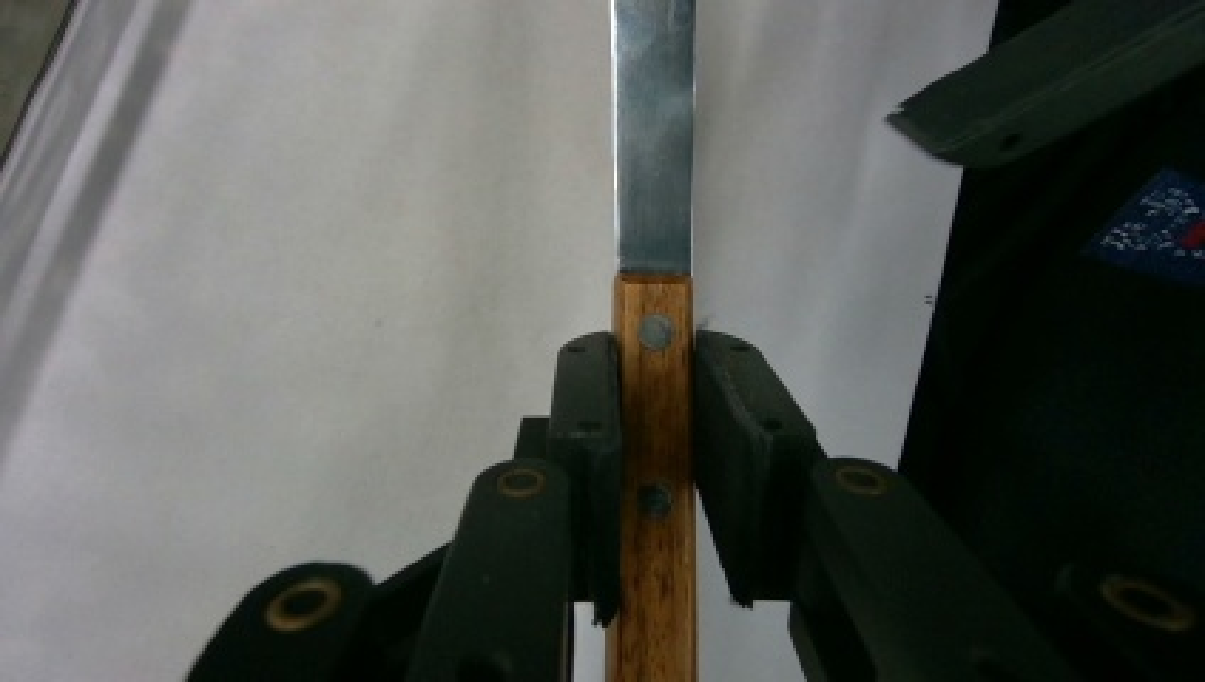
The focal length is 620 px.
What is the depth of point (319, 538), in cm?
15.1
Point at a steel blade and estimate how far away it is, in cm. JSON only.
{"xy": [657, 206], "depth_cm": 8.9}
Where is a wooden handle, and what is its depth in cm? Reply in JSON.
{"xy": [649, 635], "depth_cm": 8.4}
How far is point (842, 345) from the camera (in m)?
0.17
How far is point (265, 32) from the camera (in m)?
0.17
